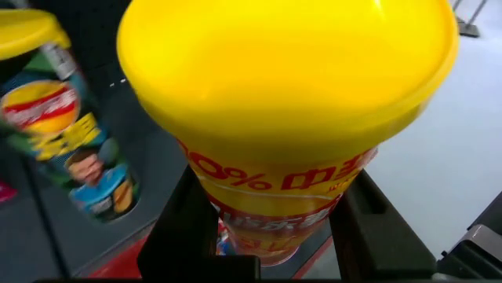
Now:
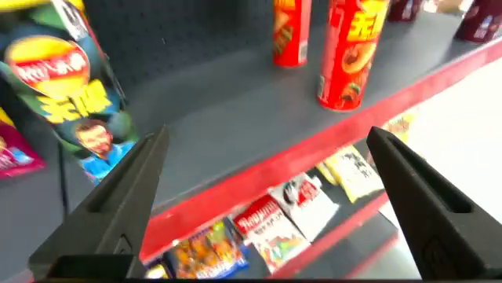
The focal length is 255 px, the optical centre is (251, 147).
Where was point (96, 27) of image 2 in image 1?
hidden
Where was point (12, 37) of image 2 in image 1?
[3, 85]
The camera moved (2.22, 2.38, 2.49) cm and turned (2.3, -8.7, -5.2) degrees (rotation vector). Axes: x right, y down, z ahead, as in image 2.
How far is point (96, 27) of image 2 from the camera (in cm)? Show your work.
In image 1: hidden, so can't triangulate
Estimated depth ≈ 40.2 cm
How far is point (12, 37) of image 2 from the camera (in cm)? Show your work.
In image 1: (3, 85)
Lens distortion: small
With the camera's turn undone = (3, 85) rotated by (-2.3, 8.7, 5.2) degrees = (76, 85)
Shift in x = 76 - 12 = 64 px
Pixels from centre = 76 - 251 = -175 px
Depth = (focal length · move right - pixels from centre · move ahead) / shift = (255 · 2.22 - (-175) · 2.49) / 64 = (566.1 - (-435.75)) / 64 = 1001.85 / 64 = 15.7 cm
